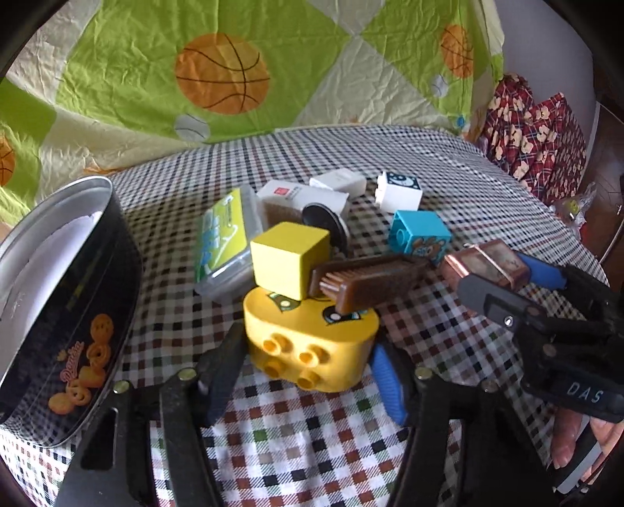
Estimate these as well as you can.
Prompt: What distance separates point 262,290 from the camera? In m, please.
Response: Estimated at 0.110 m.

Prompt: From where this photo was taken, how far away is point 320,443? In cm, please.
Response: The camera is 9.2 cm from point 320,443.

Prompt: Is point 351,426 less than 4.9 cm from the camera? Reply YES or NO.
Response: NO

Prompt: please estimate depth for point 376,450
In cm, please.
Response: It's 8.7 cm away.

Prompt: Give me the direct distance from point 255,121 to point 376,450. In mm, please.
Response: Just about 467 mm.

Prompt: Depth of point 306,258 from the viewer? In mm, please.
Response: Roughly 97 mm.

